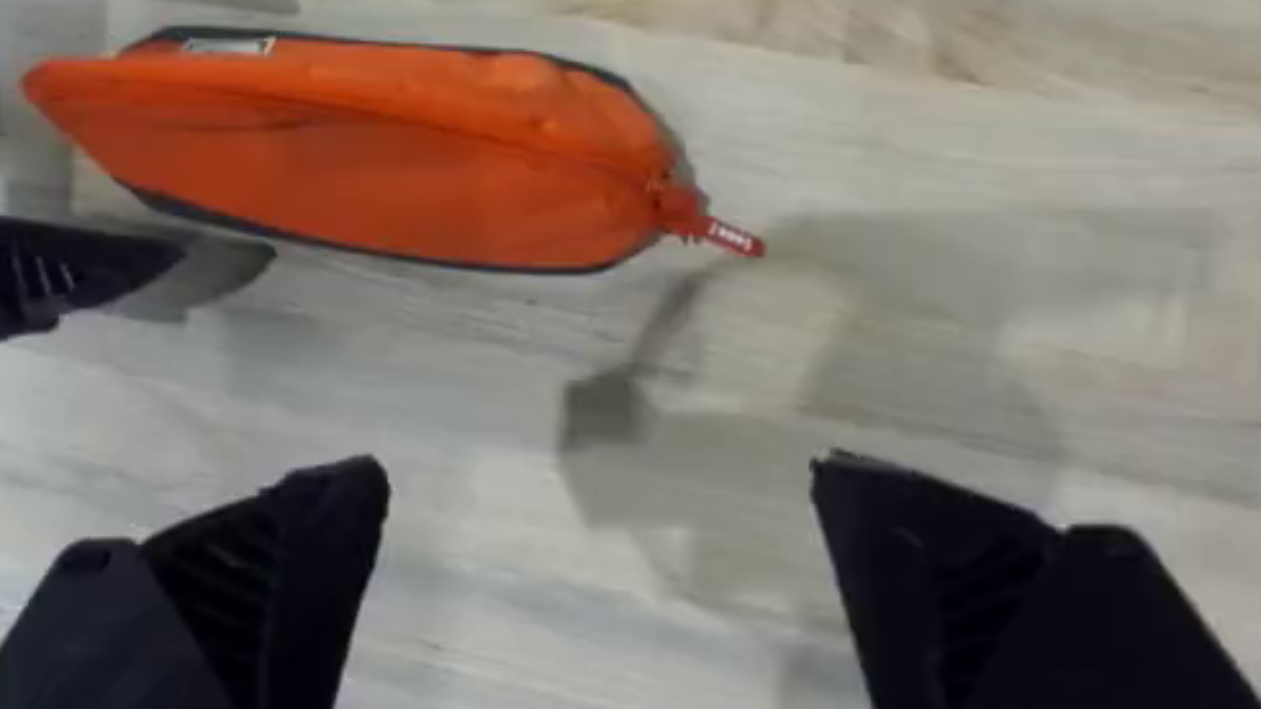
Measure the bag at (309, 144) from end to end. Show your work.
Actual size ≈ 22.2 cm
Endpoints: (57, 125), (674, 173)
Size in pixels = √((674 - 57)² + (173 - 125)²) = 619 px
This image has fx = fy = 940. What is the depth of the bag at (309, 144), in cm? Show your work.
Distance from the camera = focal length · actual size / size in pixels = 940 · 22.2 / 619 = 33.7 cm
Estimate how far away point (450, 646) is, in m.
0.42
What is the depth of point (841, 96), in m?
0.37
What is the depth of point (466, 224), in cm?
33.3
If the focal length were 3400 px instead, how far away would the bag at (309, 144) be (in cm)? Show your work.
Distance from the camera = focal length · actual size / size in pixels = 3400 · 22.2 / 619 = 121.9 cm
